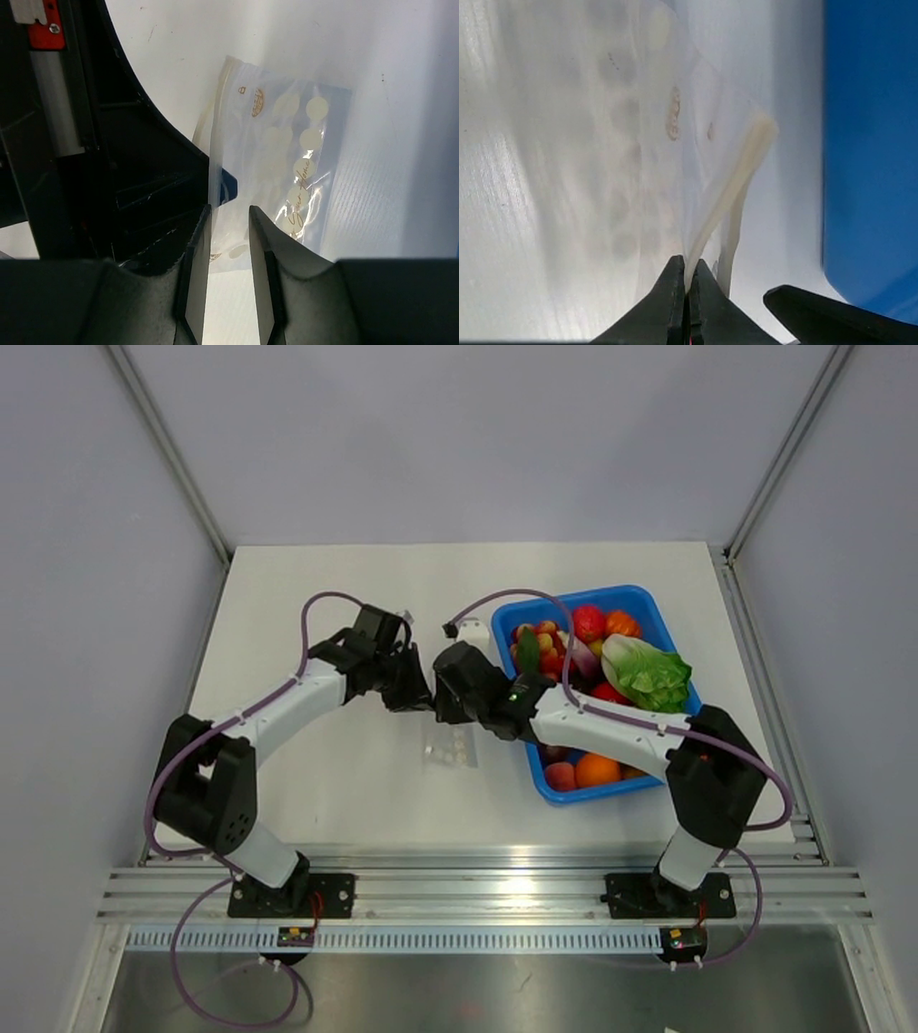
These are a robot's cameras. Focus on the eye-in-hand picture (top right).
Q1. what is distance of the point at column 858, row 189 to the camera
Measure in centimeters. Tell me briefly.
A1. It's about 28.1 centimeters away.

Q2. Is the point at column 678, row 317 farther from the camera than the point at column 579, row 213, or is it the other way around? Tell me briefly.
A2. Looks like the point at column 579, row 213.

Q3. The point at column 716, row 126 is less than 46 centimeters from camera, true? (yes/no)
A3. yes

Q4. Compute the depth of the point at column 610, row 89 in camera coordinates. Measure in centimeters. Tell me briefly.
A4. About 21.4 centimeters from the camera.

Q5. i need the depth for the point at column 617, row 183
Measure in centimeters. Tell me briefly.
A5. Looks like 23.4 centimeters.

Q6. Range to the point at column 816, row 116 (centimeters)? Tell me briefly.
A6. About 29.6 centimeters.

